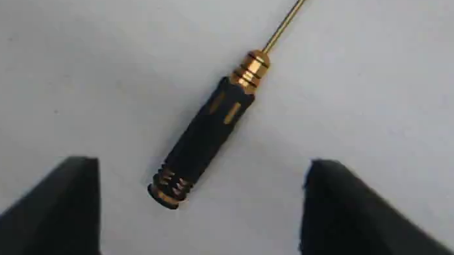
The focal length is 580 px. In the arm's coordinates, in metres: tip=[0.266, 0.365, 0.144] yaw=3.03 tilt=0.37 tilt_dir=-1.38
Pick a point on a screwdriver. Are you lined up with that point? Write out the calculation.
Screwdriver: at (208, 134)
Where the gripper would land: (232, 123)
Offset right in the picture ≈ -0.011 m
Offset up in the picture ≈ -0.005 m
Picture right, in the arm's axes = (cos(yaw), sin(yaw)) = (cos(3.03), sin(3.03)) = (-0.994, 0.111)
Picture up, in the arm's axes = (-sin(yaw), cos(yaw)) = (-0.111, -0.994)
Move = offset right × picture right + offset up × picture up = -0.011 × (-0.994, 0.111) + (-0.005) × (-0.111, -0.994) = (0.011, 0.004) m
Goal = tip + move = (0.266, 0.365) + (0.011, 0.004) = (0.277, 0.369) m
Length of the move = √(0.011² + 0.004²) = 0.012 m
Lined up (within 0.02 m)? 0.012 < 0.02, so yes
